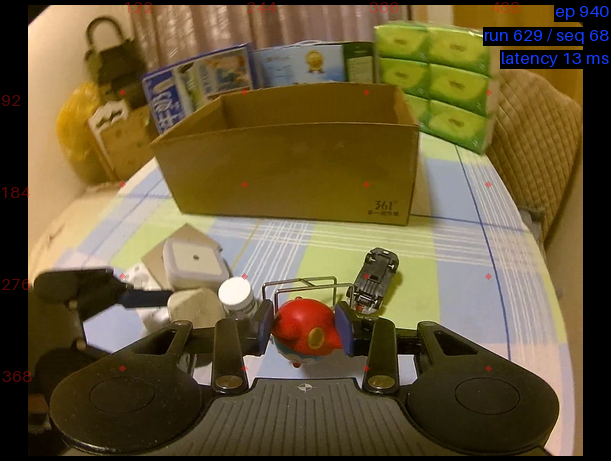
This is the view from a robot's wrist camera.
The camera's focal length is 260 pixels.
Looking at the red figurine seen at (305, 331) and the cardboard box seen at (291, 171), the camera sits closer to the red figurine.
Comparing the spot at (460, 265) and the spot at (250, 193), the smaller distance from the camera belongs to the spot at (460, 265).
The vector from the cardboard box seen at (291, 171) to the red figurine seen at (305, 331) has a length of 19.7 cm.
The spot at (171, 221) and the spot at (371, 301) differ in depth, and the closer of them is the spot at (371, 301).
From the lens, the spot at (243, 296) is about 21.7 cm away.
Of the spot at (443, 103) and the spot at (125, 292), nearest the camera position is the spot at (125, 292).
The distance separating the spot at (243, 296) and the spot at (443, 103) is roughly 50.7 cm.
